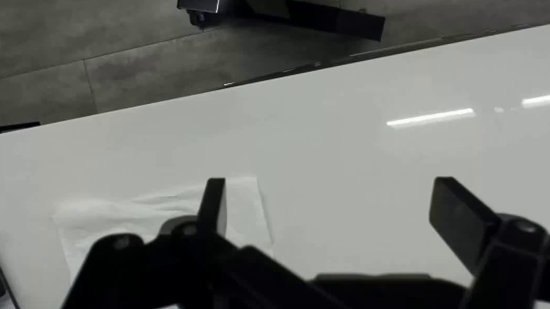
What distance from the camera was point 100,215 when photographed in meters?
0.505

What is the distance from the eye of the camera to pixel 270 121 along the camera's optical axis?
1.519ft

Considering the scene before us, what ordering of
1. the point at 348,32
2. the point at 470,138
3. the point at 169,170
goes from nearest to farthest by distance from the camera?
the point at 470,138, the point at 169,170, the point at 348,32

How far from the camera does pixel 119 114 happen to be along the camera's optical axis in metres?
0.484

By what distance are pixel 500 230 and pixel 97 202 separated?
49.3 centimetres

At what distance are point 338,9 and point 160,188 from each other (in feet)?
2.740

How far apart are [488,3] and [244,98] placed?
0.973 metres

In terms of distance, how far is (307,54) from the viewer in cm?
118.8

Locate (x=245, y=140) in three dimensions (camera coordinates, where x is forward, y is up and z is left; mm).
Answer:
(470, 18, 36)

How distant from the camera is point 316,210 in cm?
47.5

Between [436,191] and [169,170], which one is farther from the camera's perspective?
[169,170]

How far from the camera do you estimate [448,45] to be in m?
0.432

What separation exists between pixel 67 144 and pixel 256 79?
76.5 cm

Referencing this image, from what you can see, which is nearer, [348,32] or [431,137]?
[431,137]

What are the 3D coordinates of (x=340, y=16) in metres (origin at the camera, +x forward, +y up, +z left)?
(1.106, 0.399, -0.189)

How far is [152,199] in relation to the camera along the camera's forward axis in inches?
19.44

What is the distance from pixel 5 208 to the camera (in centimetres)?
52.2

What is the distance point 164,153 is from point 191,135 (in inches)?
1.71

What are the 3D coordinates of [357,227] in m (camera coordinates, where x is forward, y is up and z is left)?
(0.473, -0.089, -0.099)

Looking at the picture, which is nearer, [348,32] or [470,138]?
[470,138]

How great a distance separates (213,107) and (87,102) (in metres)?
1.007

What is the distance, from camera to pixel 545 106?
428mm

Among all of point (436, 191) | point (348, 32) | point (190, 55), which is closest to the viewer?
point (436, 191)
